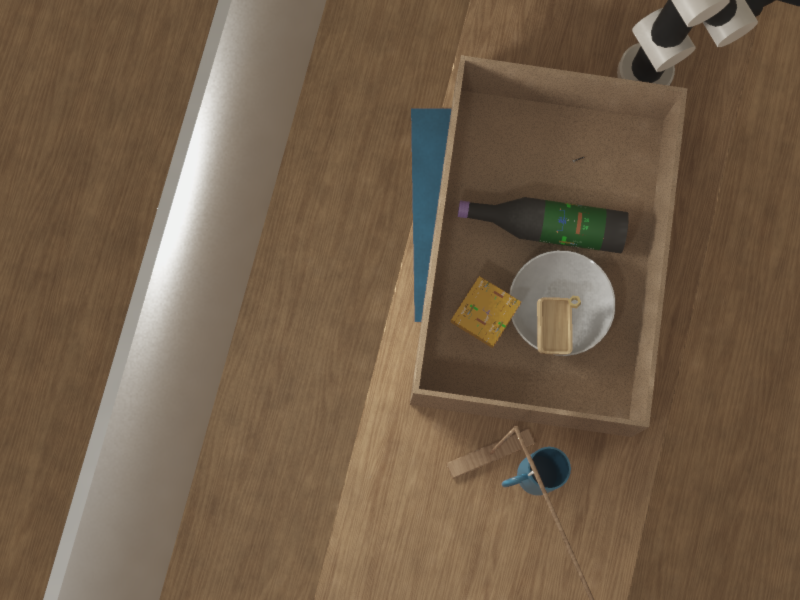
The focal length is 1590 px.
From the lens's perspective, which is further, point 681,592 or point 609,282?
point 681,592

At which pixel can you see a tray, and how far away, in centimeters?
(554, 326), 279.5 centimeters

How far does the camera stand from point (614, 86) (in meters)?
2.80

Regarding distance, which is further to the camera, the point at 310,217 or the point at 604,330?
the point at 310,217

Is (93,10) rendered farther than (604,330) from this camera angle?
Yes

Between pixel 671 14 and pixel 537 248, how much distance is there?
503 millimetres

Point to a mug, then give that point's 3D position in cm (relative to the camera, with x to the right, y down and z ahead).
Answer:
(547, 468), at (23.8, 27.2, 256.2)

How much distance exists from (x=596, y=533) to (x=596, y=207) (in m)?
0.58

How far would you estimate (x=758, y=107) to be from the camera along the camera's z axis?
3.83 m

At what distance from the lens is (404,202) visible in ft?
12.34

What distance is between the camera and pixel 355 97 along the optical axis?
380.6 centimetres

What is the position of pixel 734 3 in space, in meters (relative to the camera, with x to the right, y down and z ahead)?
(0.558, -0.495, 2.652)

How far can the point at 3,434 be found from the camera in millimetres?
3634

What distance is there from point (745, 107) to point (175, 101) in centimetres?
137.0

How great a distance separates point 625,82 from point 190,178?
0.79 m

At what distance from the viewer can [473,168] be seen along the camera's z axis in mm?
2911

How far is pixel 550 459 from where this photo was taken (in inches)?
100.57

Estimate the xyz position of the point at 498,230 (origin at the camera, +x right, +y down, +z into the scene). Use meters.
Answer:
(0.179, -0.127, 2.891)

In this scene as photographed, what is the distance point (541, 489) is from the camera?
236.5 centimetres
